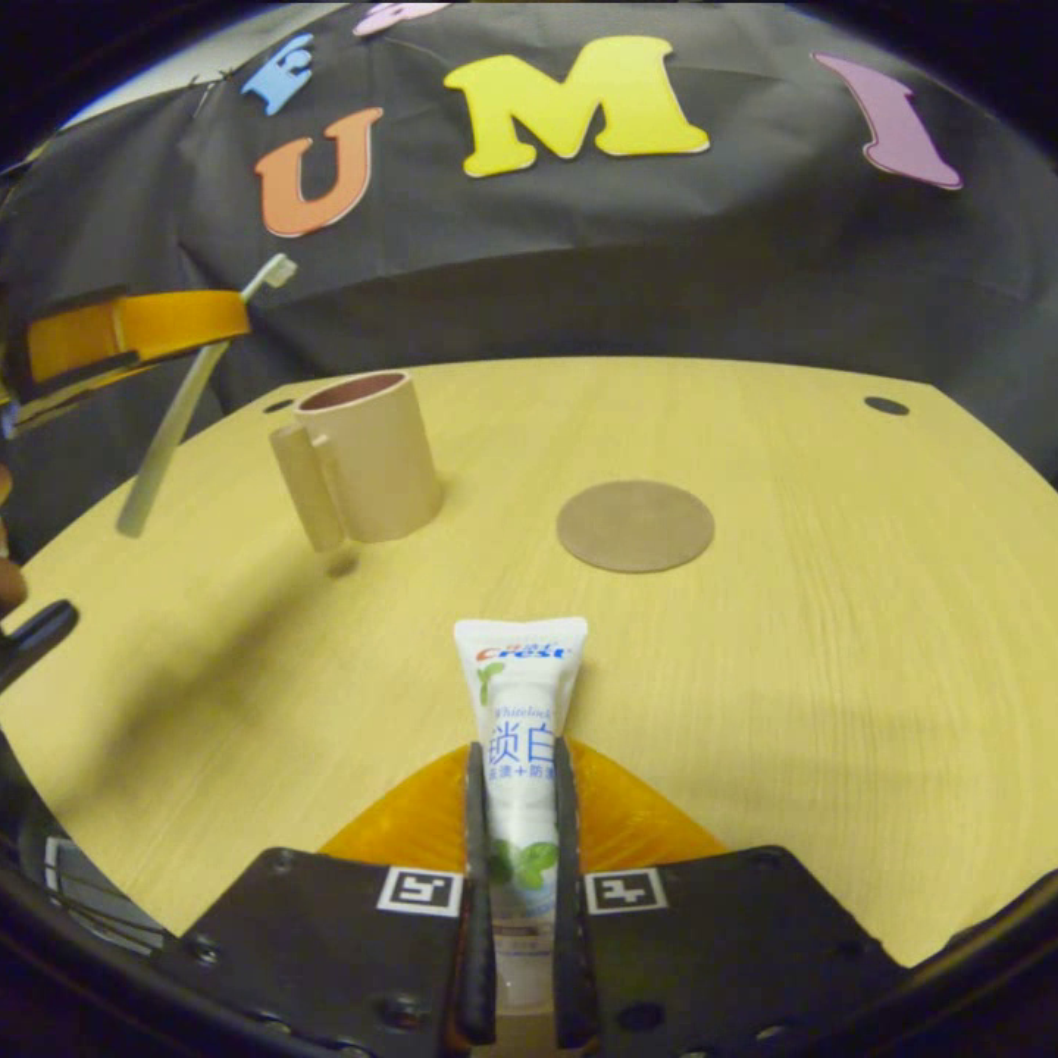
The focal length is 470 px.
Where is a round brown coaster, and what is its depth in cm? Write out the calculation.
Position in the image: (635, 525)
Endpoints: (556, 527), (714, 527)
Size in pixels = 714 - 556 = 158 px
Real size ≈ 9.6 cm
Depth = focal length · real size / size in pixels = 470 · 9.6 / 158 = 28.6 cm
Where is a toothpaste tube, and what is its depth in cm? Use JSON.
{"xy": [519, 691], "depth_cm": 14.5}
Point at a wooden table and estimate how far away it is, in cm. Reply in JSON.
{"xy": [908, 617], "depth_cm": 18.1}
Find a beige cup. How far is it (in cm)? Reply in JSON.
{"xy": [362, 457], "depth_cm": 25.7}
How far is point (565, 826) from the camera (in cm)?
8.8
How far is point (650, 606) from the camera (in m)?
0.223
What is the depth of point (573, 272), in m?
0.562
